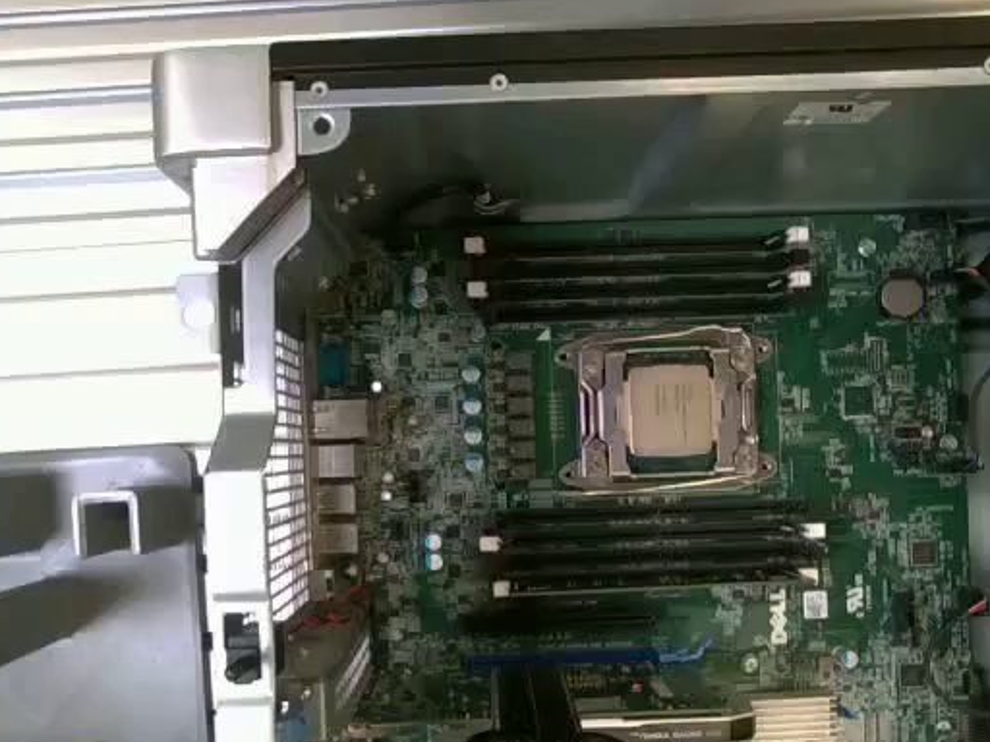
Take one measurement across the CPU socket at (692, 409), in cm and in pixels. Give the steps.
True span: about 8.3 cm
Edge pixels: (578, 413), (756, 408)
Span in pixels = sqrt((756 - 578)^2 + (413 - 408)^2) = 178 px
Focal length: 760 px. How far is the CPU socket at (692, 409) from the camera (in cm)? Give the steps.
Depth = focal length * true span / span in pixels = 760 * 8.3 / 178 = 35.4 cm
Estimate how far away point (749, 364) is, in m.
0.354
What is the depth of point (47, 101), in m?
0.382
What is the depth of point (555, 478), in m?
0.359
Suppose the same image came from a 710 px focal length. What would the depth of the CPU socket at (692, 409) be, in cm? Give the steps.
Depth = focal length * true span / span in pixels = 710 * 8.3 / 178 = 33.1 cm
